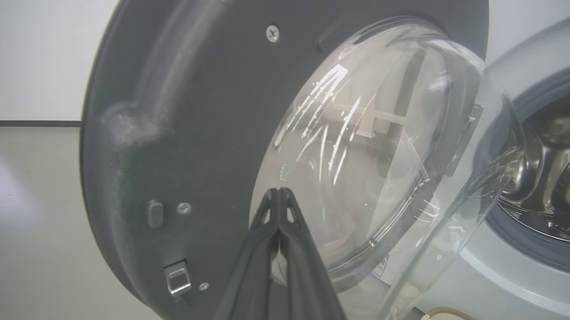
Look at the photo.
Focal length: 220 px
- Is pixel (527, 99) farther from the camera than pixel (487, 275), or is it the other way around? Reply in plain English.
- Of pixel (527, 99) and pixel (487, 275), the one sitting further away is pixel (487, 275).
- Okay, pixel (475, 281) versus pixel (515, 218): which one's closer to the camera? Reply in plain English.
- Out of pixel (475, 281) and pixel (515, 218), closest to the camera is pixel (515, 218).
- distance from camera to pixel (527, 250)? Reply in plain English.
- The photo places pixel (527, 250) at a depth of 0.338 metres.
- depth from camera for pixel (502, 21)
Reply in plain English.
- The range from the camera to pixel (502, 21) is 0.252 metres.
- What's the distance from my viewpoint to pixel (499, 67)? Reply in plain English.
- Pixel (499, 67) lies at roughly 0.275 metres from the camera.
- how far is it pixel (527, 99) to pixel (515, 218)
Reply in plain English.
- The distance from pixel (527, 99) to pixel (515, 218) is 0.199 metres.
